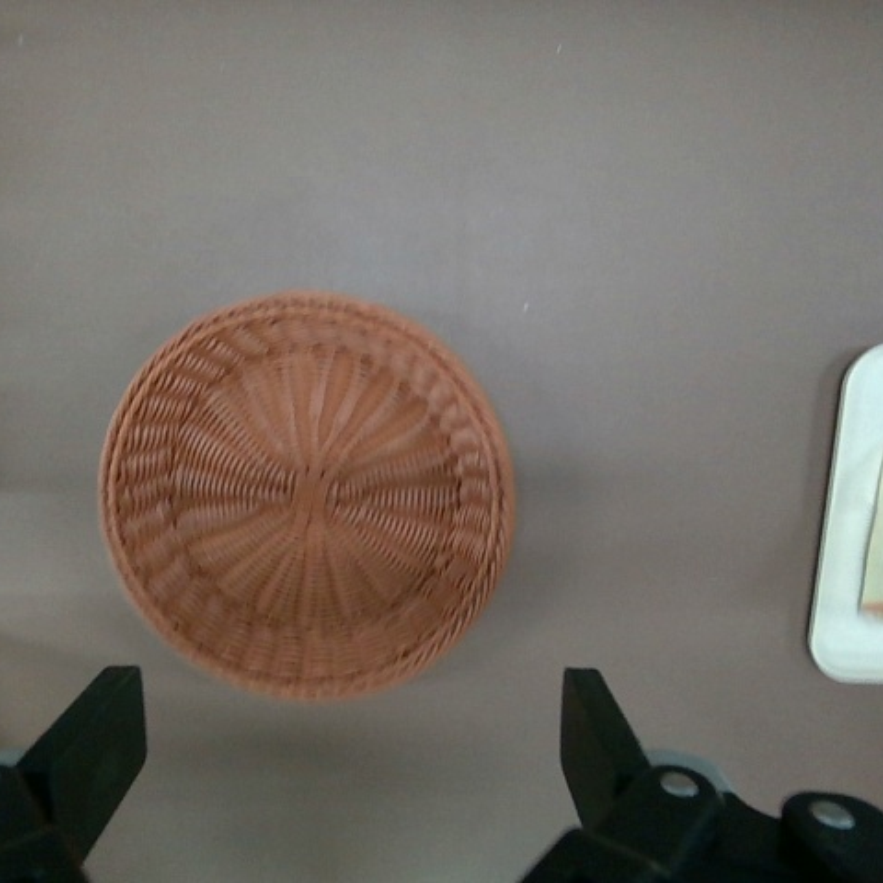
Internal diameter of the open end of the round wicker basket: 27.4 centimeters
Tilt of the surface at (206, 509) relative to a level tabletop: 1°
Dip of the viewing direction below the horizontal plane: 82°
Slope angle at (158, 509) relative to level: 53°
